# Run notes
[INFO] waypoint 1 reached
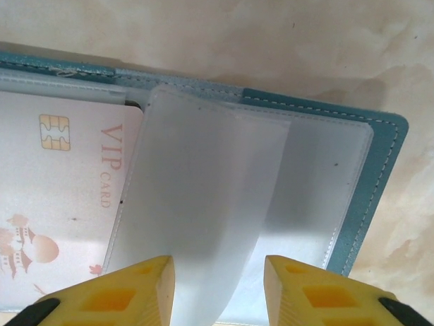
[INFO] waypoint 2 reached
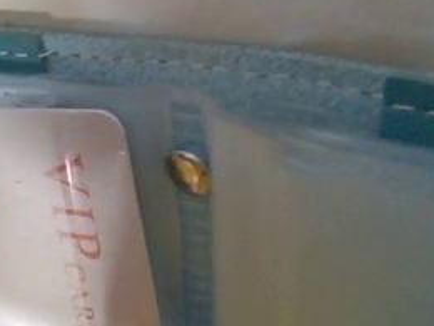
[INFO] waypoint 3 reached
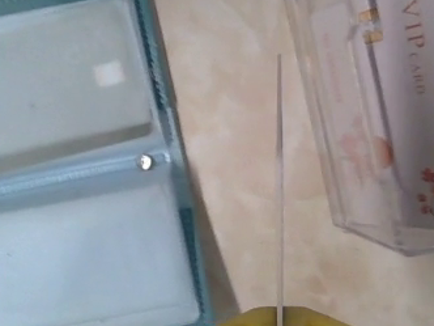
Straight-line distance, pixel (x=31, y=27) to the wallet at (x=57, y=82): 24 mm.
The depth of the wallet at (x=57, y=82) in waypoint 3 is 211 mm.
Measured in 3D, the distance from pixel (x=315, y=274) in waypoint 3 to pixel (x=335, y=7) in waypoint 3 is 113 mm.
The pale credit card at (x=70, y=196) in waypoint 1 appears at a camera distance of 96 mm.
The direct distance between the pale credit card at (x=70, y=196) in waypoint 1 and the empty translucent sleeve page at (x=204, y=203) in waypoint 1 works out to 47 mm.
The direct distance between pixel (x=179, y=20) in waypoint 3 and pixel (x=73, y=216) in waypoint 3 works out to 89 mm.
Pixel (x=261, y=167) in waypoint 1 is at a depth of 97 mm.
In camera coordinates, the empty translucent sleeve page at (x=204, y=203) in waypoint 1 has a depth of 98 mm.
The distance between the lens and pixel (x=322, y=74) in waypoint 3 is 206 mm.
